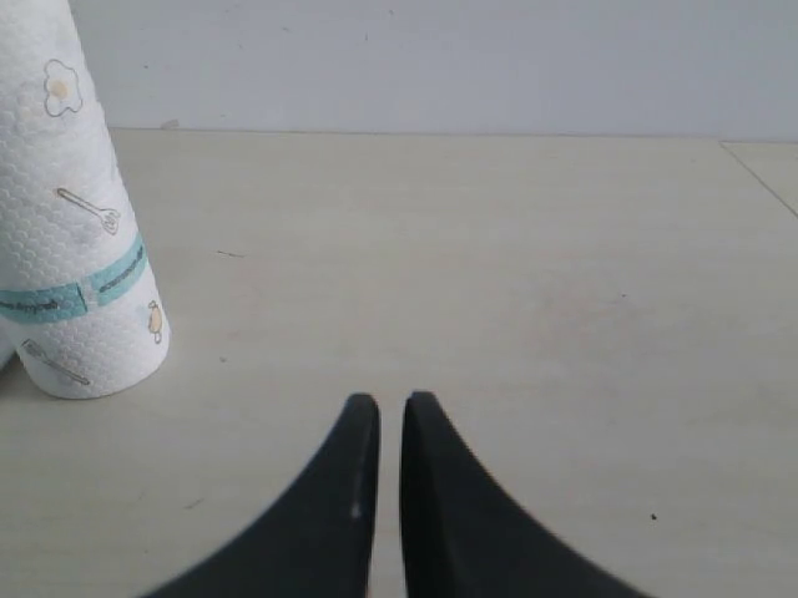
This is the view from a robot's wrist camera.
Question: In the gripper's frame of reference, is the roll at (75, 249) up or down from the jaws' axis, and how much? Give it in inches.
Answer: Down 1 in.

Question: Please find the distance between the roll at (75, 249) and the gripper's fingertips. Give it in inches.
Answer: 10 in.

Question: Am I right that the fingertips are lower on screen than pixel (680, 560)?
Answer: No.

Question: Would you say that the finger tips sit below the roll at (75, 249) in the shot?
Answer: Yes.

